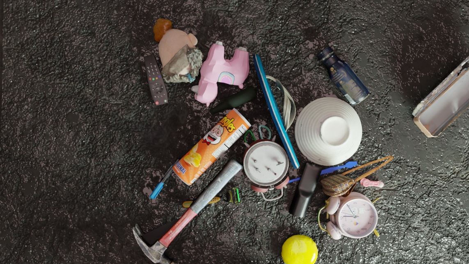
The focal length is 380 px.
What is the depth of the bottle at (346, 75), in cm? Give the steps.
Opposite edges: (322, 50), (362, 100)
Physical span across the line of sight ≈ 16.2 cm
Apparent span = sqrt((362 - 322)^2 + (100 - 50)^2) = 64 px
Distance = focal length * physical span / apparent span = 380 * 16.2 / 64 = 96.2 cm
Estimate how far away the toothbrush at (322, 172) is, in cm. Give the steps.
Opposite edges: (288, 182), (357, 162)
Physical span across the line of sight ≈ 18.5 cm
Apparent span = sqrt((357 - 288)^2 + (182 - 162)^2) = 72 px
Distance = focal length * physical span / apparent span = 380 * 18.5 / 72 = 97.6 cm
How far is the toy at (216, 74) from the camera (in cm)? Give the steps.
Opposite edges: (234, 50), (208, 105)
Physical span across the line of sight ≈ 14.9 cm
Apparent span = sqrt((234 - 208)^2 + (105 - 50)^2) = 61 px
Distance = focal length * physical span / apparent span = 380 * 14.9 / 61 = 92.8 cm
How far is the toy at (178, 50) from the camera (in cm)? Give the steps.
Opposite edges: (166, 19), (179, 82)
Physical span across the line of sight ≈ 15.6 cm
Apparent span = sqrt((179 - 166)^2 + (82 - 19)^2) = 64 px
Distance = focal length * physical span / apparent span = 380 * 15.6 / 64 = 92.6 cm
